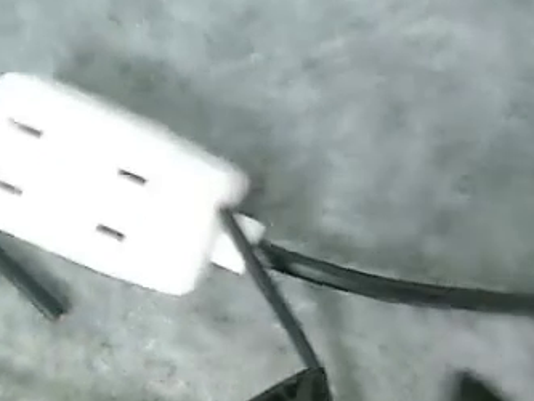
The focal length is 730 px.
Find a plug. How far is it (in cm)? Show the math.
Position in the image: (72, 174)
Opposite edges: (68, 259), (131, 112)
Size in the image = sqrt((131 - 68)**2 + (259 - 112)**2) = 160 px
Physical size ~ 3.4 cm
Depth = focal length * physical size / size in the image = 730 * 3.4 / 160 = 15.5 cm
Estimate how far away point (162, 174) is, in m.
0.150
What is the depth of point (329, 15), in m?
0.169
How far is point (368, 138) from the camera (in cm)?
17.2
